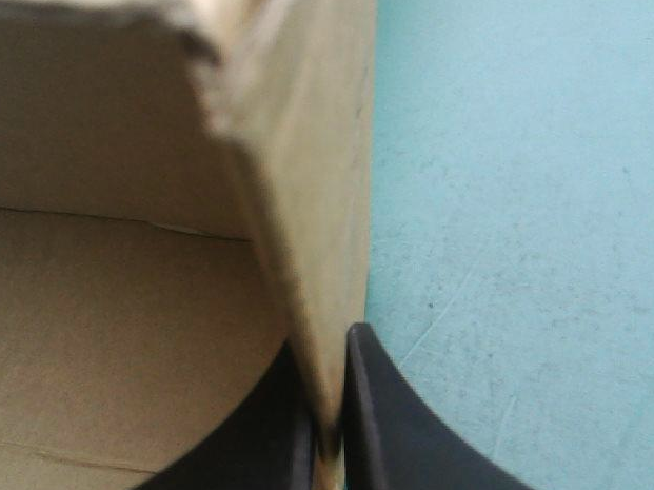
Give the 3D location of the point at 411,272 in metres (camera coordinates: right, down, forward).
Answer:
(0.039, 0.013, 0.244)

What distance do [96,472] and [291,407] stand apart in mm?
153

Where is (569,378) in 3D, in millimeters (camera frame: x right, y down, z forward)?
(100, 55, 219)

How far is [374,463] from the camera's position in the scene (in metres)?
0.07

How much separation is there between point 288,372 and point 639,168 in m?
0.23

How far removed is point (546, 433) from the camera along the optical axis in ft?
0.69

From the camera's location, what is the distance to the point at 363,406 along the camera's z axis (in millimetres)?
85

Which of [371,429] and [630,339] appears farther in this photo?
[630,339]

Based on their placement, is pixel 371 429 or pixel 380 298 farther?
pixel 380 298

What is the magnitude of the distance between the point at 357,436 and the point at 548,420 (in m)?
0.16

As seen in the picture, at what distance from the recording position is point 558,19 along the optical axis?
11.85 inches

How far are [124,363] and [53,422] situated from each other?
34 mm

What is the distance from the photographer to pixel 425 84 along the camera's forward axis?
0.950 feet

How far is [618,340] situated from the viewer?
0.22 m

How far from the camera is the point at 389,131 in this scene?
0.915 feet

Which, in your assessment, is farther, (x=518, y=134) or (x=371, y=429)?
(x=518, y=134)

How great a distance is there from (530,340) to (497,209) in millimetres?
65

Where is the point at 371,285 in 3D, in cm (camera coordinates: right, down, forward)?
(2.1, 1.9, 24.4)

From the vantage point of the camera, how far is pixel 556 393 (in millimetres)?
218

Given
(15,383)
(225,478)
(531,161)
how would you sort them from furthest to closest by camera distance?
(531,161) → (15,383) → (225,478)

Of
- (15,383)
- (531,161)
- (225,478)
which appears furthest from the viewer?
(531,161)

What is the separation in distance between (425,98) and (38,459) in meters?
0.25

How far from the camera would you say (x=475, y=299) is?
9.32 inches
